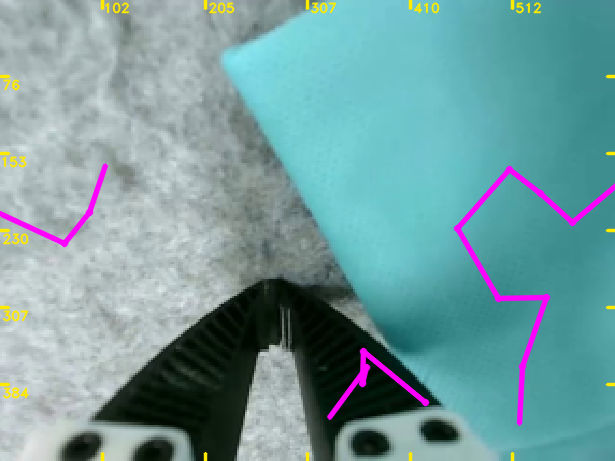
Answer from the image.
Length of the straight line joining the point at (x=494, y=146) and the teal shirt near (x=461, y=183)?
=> 11 mm
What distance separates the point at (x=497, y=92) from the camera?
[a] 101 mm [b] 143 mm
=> [a] 101 mm
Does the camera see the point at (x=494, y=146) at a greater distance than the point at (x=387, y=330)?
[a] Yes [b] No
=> [b] No
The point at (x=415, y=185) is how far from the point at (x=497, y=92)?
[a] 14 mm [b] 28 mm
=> [b] 28 mm
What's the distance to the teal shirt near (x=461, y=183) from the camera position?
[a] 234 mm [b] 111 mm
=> [b] 111 mm
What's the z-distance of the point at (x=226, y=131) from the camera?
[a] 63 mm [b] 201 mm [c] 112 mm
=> [c] 112 mm
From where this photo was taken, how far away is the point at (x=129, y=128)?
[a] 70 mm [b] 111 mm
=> [b] 111 mm
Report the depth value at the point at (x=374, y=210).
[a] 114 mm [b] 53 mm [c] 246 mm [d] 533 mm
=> [a] 114 mm
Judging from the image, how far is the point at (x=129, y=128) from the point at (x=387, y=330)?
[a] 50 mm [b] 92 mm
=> [b] 92 mm
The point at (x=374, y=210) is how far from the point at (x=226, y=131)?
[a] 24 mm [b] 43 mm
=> [b] 43 mm
